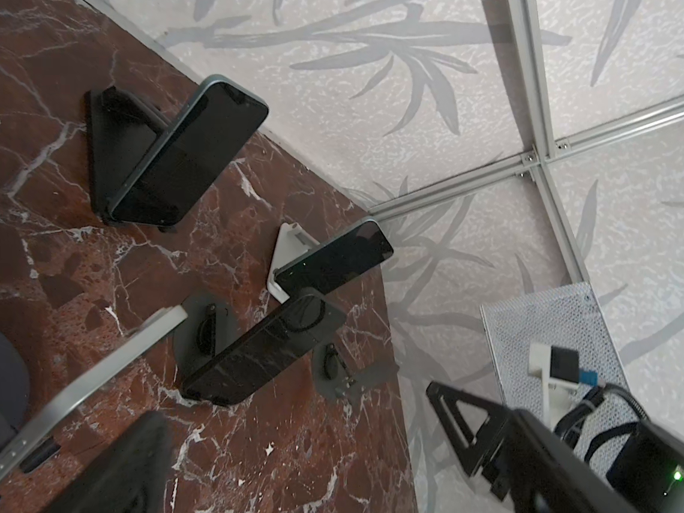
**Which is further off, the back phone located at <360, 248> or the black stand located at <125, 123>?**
The back phone.

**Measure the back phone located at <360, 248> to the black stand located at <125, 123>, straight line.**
Roughly 288 millimeters.

